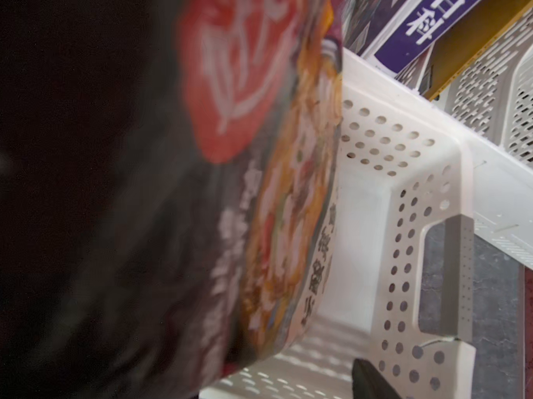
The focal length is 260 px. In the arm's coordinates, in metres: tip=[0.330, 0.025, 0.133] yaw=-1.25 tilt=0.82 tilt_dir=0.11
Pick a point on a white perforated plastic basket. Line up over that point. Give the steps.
White perforated plastic basket: pixel (400, 282)
Spot straight below the gripper: (240, 350)
Gap right in the picture: about 0.128 m
Gap up in the picture: about 0.049 m
Picture right, in the arm's axes = (cos(yaw), sin(yaw)) = (cos(-1.25), sin(-1.25)) = (0.315, -0.949)
Picture up, in the arm's axes = (-sin(yaw), cos(yaw)) = (0.949, 0.315)
Move = gap right * picture right + gap up * picture up = 0.128 * (0.315, -0.949) + 0.049 * (0.949, 0.315) = (0.087, -0.106) m
Target = tip + move = (0.330, 0.025) + (0.087, -0.106) = (0.417, -0.081) m
Distance to move = sqrt(0.087^2 + (-0.106)^2) = 0.137 m
Already lined up (within 0.02 m)? 0.137 >= 0.02, so no
